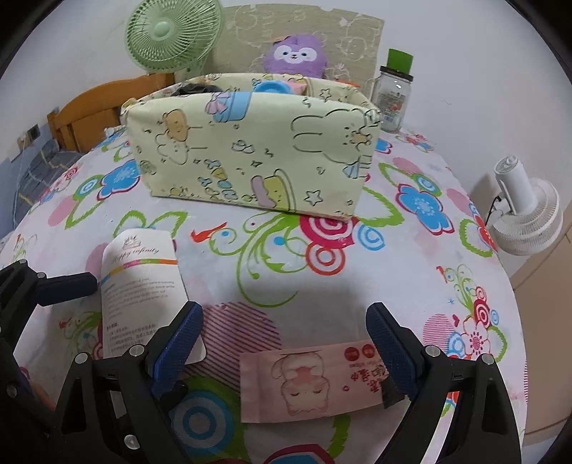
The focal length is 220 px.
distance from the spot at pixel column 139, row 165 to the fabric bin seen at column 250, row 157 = 0.108 m
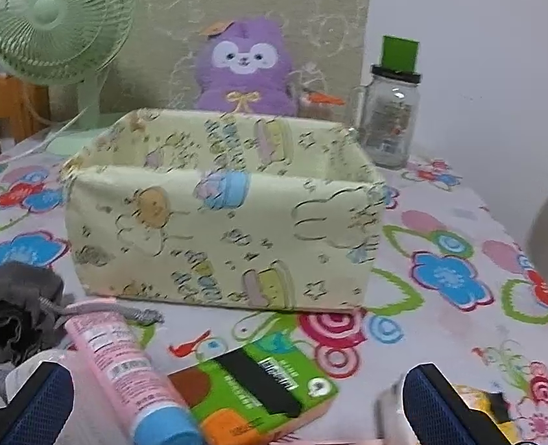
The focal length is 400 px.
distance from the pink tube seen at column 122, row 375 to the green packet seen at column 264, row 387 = 0.071 m
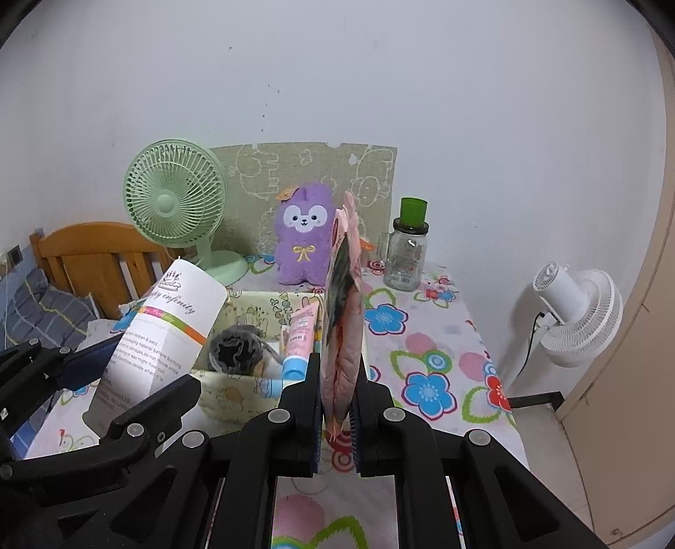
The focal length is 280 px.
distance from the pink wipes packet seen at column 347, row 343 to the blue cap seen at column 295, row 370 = 0.201 m
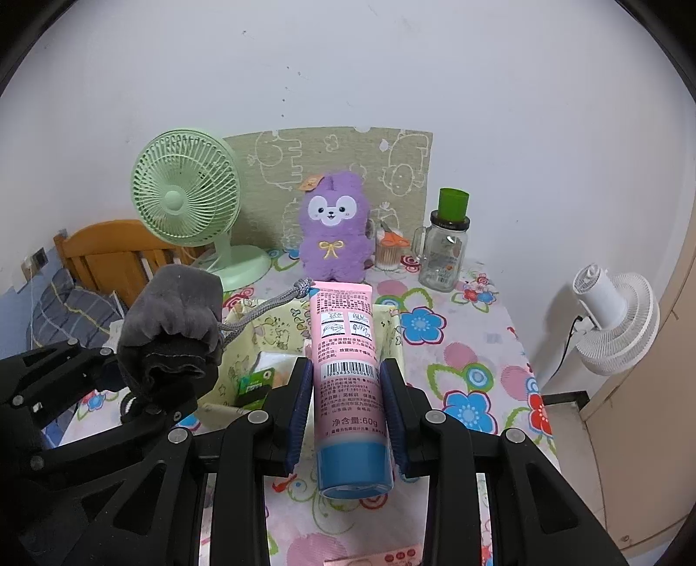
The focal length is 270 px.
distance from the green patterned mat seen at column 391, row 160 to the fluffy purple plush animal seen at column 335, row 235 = 0.201 m
